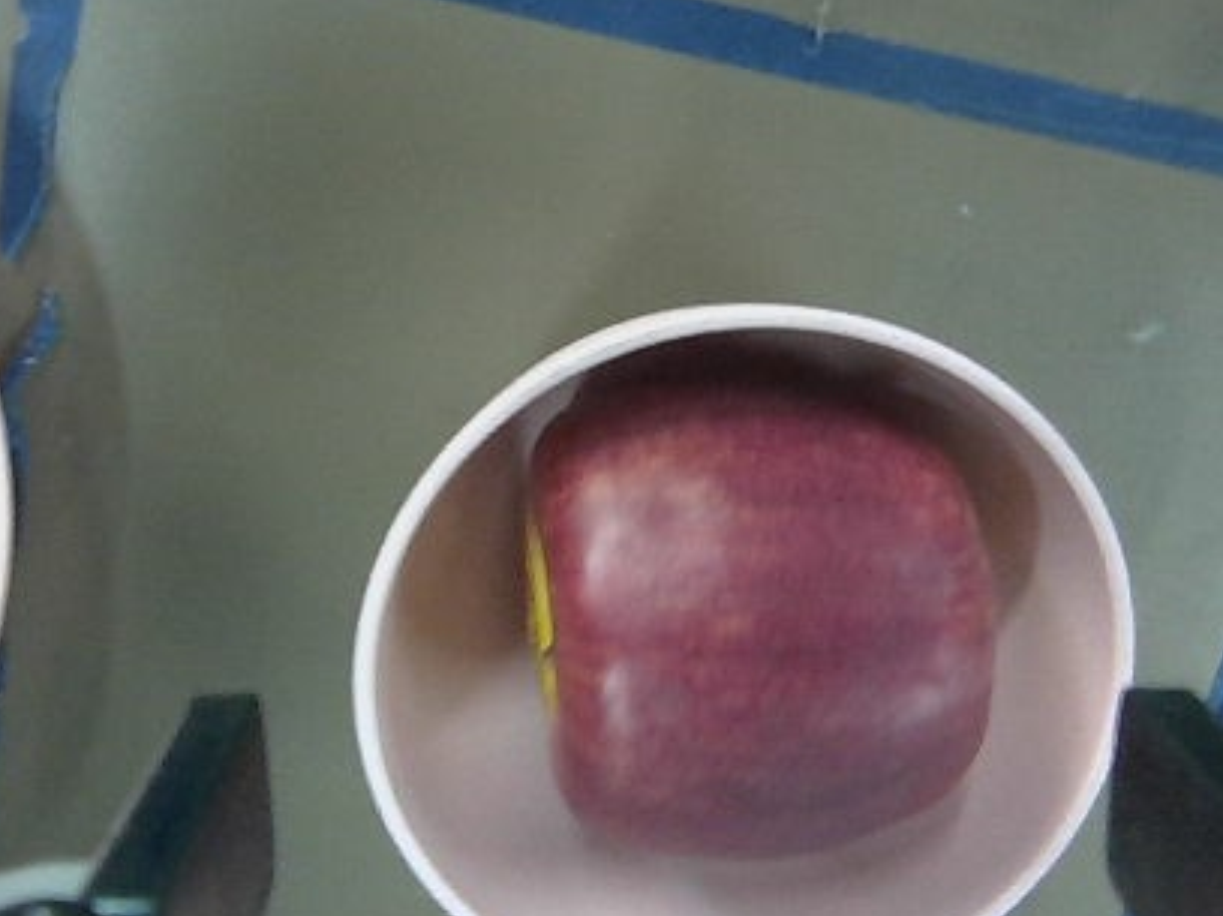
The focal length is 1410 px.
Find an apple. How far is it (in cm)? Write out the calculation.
Pixel: (761, 569)
Opposite edges: (761, 349), (761, 854)
Apparent size = 854 - 349 = 505 px
Actual size ≈ 7.7 cm
Depth = focal length · actual size / apparent size = 1410 · 7.7 / 505 = 21.5 cm
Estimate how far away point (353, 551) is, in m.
0.259
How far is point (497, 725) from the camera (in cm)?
24.6
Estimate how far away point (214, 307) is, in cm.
24.5
